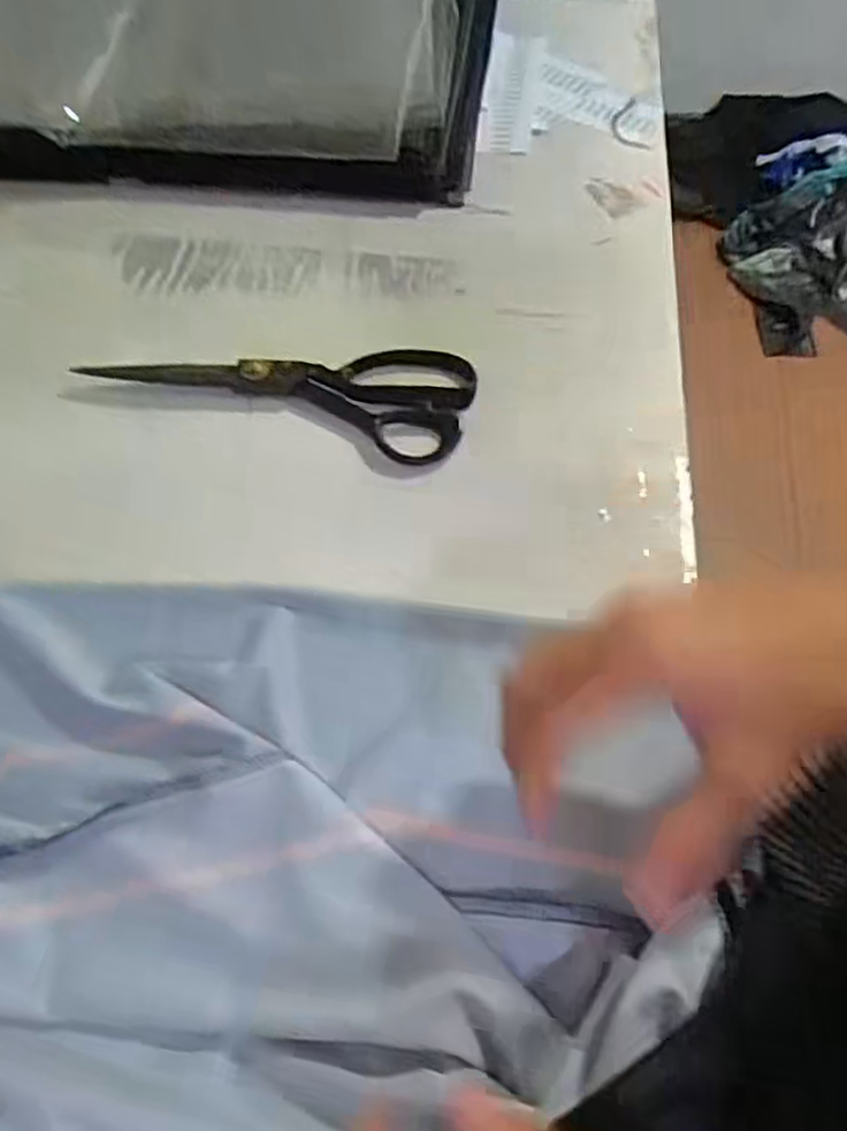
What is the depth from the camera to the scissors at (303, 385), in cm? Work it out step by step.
Edges: (80, 367), (435, 464)
Real size across the line of sight ≈ 22.8 cm
Apparent size = √((435 − 80)² + (464 − 367)²) = 368 px
Focal length ≈ 780 px
Depth = focal length × real size / apparent size = 780 × 22.8 / 368 = 48.3 cm
